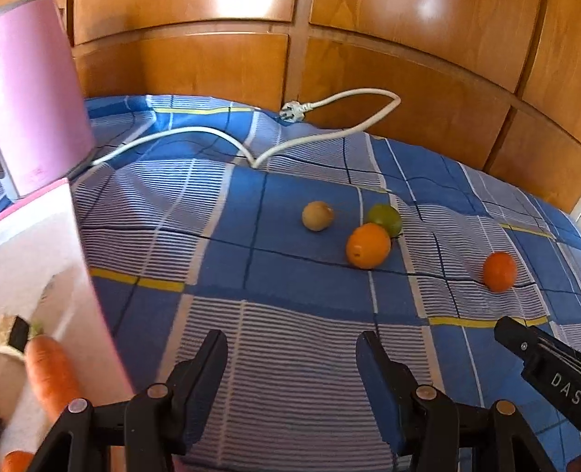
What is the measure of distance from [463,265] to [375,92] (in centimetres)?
23.1

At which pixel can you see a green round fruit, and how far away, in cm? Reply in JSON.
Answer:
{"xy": [384, 217], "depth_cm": 23.8}

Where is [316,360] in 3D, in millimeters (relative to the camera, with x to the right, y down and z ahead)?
(16, 75, 159)

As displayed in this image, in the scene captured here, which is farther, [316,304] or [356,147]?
[356,147]

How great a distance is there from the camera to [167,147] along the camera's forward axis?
30.9 centimetres

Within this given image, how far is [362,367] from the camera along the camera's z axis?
10.0 centimetres

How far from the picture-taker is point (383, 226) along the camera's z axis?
236 mm

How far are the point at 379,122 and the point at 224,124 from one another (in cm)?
23.6

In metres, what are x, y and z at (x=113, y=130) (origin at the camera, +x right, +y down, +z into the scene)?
(-0.270, -0.169, 0.354)

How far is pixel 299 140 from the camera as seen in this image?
25.7cm

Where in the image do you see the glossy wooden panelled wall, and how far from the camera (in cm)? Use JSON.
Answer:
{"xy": [386, 31], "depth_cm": 31.2}

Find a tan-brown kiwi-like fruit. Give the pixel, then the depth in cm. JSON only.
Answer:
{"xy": [317, 216], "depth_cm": 23.8}

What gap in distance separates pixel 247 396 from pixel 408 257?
18.1 centimetres

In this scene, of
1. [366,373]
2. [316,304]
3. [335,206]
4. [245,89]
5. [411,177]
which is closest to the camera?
[366,373]

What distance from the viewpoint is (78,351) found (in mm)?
130

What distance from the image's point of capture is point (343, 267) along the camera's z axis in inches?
8.69

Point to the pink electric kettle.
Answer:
[29, 91]

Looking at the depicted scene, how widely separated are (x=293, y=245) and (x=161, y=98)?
1.049 ft

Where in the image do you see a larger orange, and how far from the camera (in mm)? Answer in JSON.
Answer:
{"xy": [368, 245], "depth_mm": 212}

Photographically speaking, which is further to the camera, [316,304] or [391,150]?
[391,150]

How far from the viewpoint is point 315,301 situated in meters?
0.192

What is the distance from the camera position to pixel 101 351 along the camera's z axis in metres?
0.134
